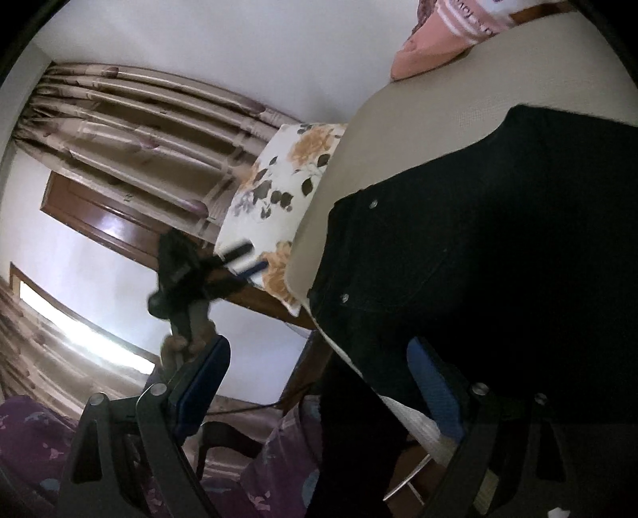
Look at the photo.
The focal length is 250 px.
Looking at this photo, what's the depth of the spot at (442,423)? Approximately 7 centimeters.
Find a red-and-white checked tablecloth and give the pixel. I can't see the red-and-white checked tablecloth here.
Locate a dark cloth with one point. (499,239)
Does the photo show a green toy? No.
